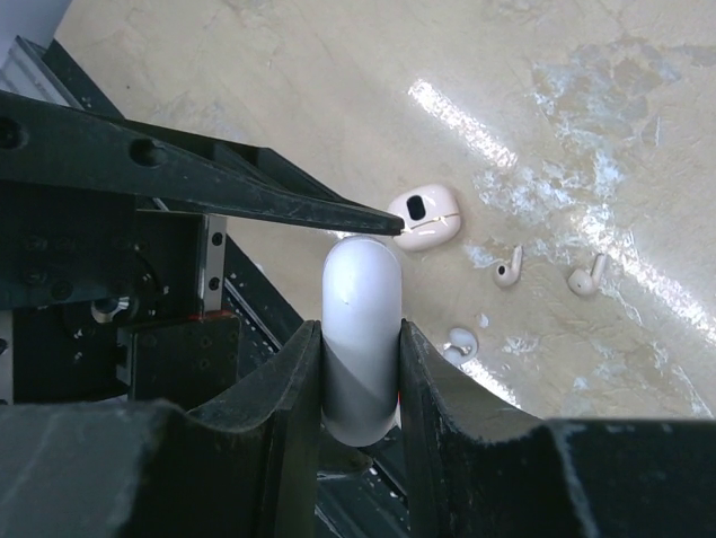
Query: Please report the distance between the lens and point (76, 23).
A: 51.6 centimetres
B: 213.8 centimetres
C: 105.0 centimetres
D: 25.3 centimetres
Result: A
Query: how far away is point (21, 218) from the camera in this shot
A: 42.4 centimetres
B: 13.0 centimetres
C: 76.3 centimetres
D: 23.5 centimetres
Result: B
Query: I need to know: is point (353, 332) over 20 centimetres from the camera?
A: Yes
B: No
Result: B
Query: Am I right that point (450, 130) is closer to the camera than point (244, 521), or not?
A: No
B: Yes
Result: A
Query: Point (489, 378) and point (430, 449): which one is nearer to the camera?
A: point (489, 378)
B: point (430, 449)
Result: B
